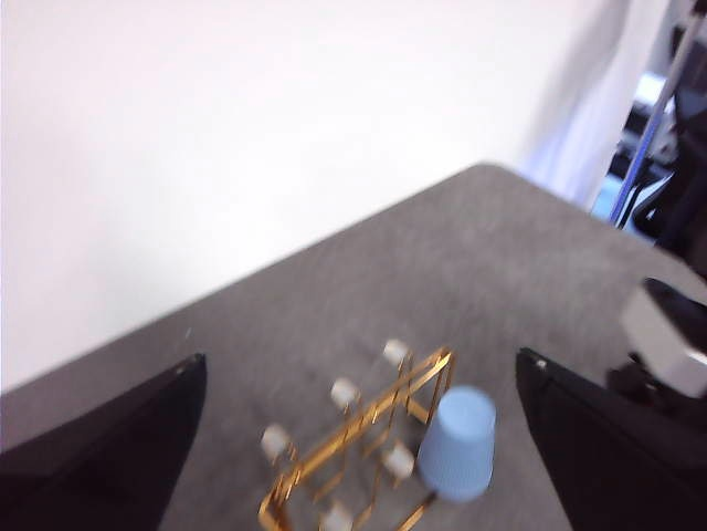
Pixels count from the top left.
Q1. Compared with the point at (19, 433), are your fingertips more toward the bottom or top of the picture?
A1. The fingertips are nearer the top of the picture than the point at (19, 433).

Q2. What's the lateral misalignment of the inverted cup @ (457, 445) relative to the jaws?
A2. The left/right gap between the gripper fingers and the inverted cup @ (457, 445) measures 9.4 cm right.

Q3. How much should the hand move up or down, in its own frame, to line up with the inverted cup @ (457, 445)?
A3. The TCP, moving up or down in the gripper's frame to center on the inverted cup @ (457, 445), needs to go 26.6 cm down.

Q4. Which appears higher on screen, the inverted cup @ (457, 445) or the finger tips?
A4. The finger tips are higher in the frame.

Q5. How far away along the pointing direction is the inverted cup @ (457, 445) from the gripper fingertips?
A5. Along the gripper's pointing direction, the inverted cup @ (457, 445) lies ahead of the fingertips by 28.7 cm.

